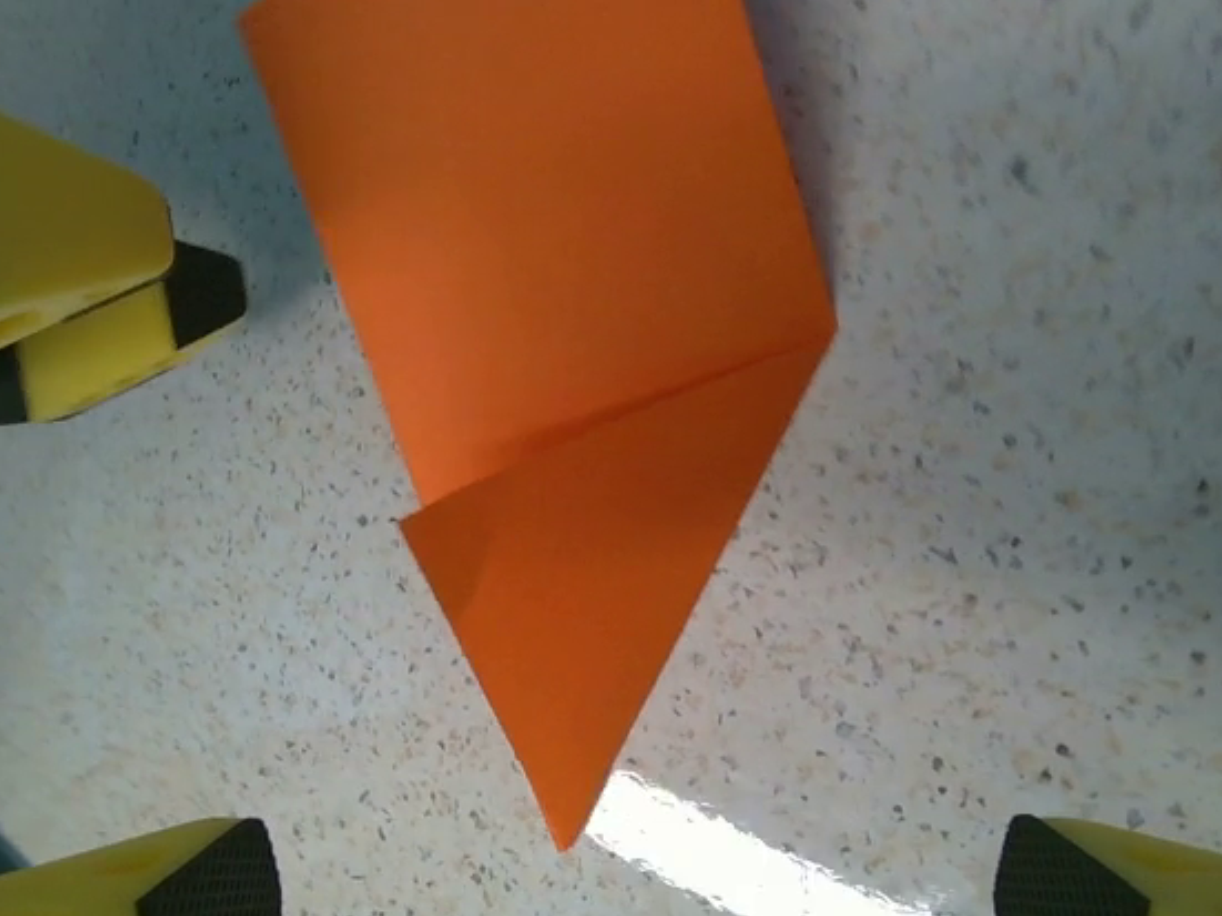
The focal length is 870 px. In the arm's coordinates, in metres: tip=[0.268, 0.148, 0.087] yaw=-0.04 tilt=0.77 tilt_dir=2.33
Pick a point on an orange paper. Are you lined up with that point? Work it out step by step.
Orange paper: at (548, 187)
Going straight down, the gripper lands at: (892, 738)
Offset right in the image ~ -0.050 m
Offset up in the image ~ 0.105 m
Image right, in the arm's axes = (cos(yaw), sin(yaw)) = (cos(-0.04), sin(-0.04)) = (0.999, -0.040)
Image up, in the arm's axes = (-sin(yaw), cos(yaw)) = (0.040, 0.999)
Move = offset right * image right + offset up * image up = -0.050 * (0.999, -0.040) + 0.105 * (0.040, 0.999) = (-0.046, 0.107) m
Goal = tip + move = (0.268, 0.148) + (-0.046, 0.107) = (0.222, 0.255) m
Distance to move = sqrt((-0.046)**2 + 0.107**2) = 0.116 m
Lined up (within 0.02 m)? 0.116 >= 0.02, so no
